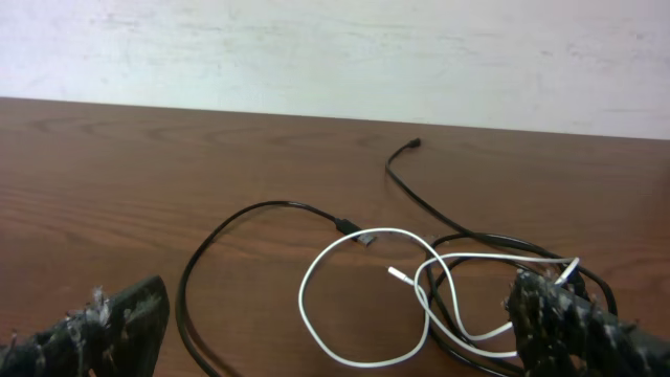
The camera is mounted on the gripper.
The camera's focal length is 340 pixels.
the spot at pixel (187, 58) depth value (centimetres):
58
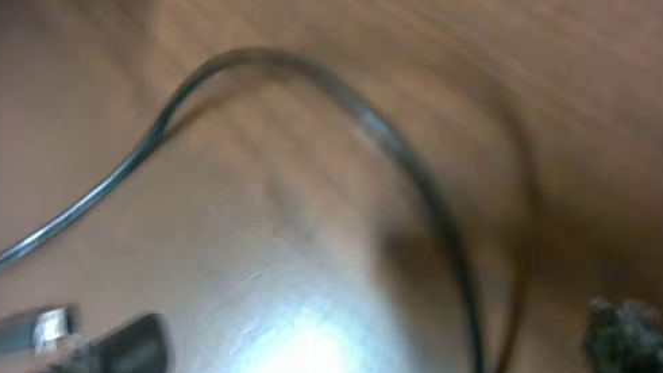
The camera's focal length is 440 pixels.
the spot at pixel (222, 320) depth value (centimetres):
17
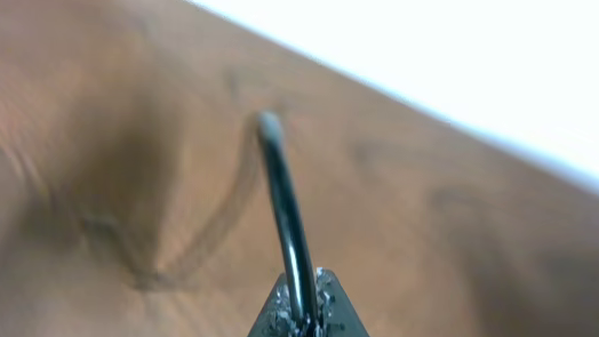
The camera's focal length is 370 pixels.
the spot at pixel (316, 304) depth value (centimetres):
8
